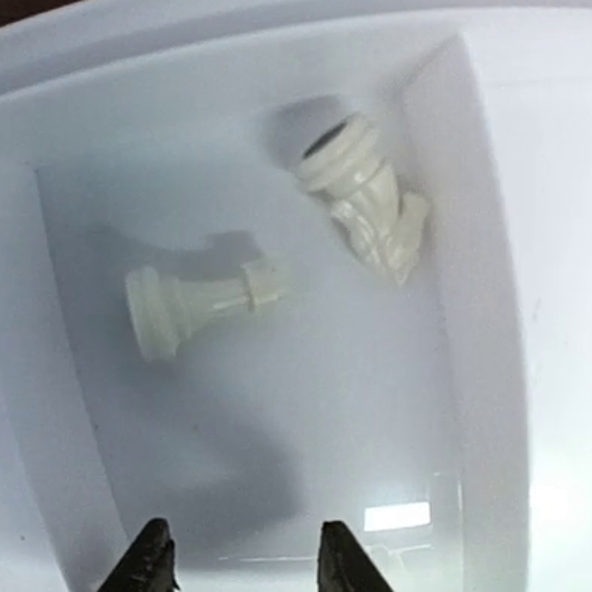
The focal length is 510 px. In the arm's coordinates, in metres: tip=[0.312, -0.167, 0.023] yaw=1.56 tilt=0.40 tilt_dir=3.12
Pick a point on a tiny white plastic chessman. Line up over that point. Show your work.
Tiny white plastic chessman: pixel (169, 307)
Going straight down, the gripper lands at: (247, 519)
Gap right in the picture ≈ -0.017 m
Gap up in the picture ≈ 0.048 m
Picture right, in the arm's axes = (cos(yaw), sin(yaw)) = (cos(1.56), sin(1.56)) = (0.011, 1.000)
Picture up, in the arm's axes = (-sin(yaw), cos(yaw)) = (-1.000, 0.011)
Move = gap right × picture right + gap up × picture up = -0.017 × (0.011, 1.000) + 0.048 × (-1.000, 0.011) = (-0.048, -0.016) m
Goal = tip + move = (0.312, -0.167) + (-0.048, -0.016) = (0.264, -0.183) m
Length of the move = √((-0.048)² + (-0.016)²) = 0.051 m
Lined up to begin with (within 0.02 m)? 0.051 ≥ 0.02, so no
